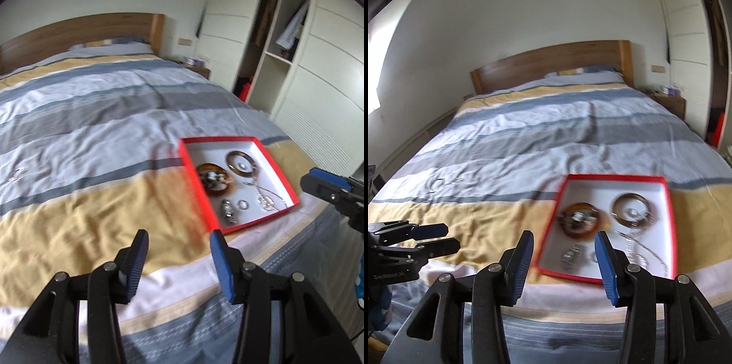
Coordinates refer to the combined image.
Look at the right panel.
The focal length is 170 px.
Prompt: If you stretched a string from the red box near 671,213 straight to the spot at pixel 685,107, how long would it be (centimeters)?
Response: 172.2 cm

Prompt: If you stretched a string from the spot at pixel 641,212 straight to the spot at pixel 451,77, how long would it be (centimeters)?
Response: 258.1 cm

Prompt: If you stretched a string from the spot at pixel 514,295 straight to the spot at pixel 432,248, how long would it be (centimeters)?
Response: 13.1 cm

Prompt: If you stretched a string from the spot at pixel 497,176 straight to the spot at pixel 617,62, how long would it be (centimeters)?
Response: 174.9 cm

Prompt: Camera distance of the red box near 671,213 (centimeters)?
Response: 22.2 cm

